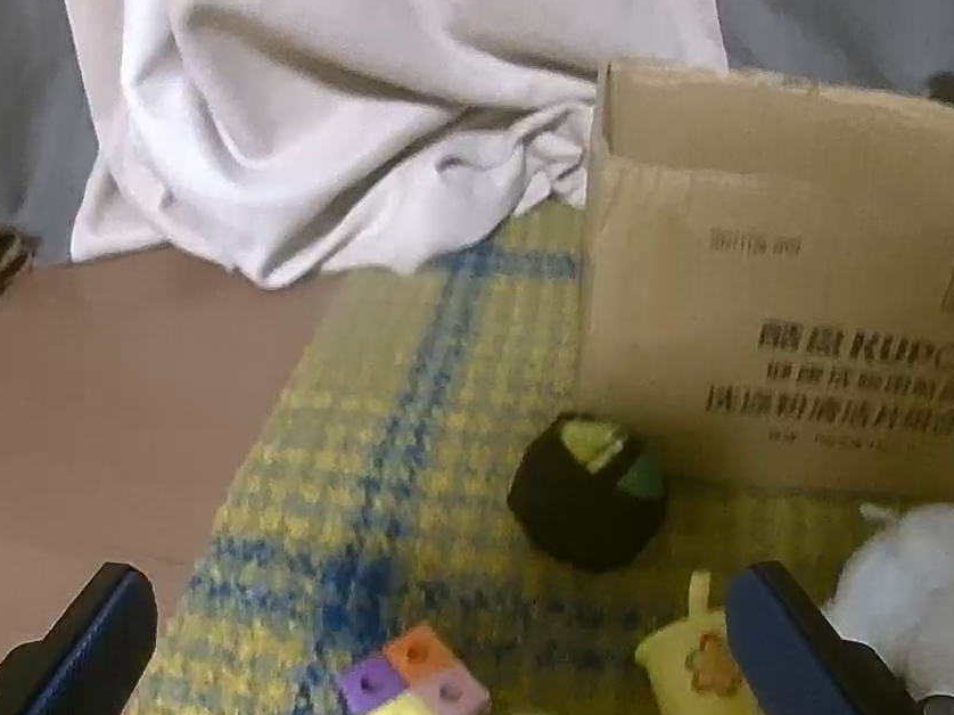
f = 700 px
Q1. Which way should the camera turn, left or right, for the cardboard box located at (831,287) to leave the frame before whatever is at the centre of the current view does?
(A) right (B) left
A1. (B) left

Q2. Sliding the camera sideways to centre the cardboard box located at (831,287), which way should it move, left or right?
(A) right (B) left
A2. (A) right

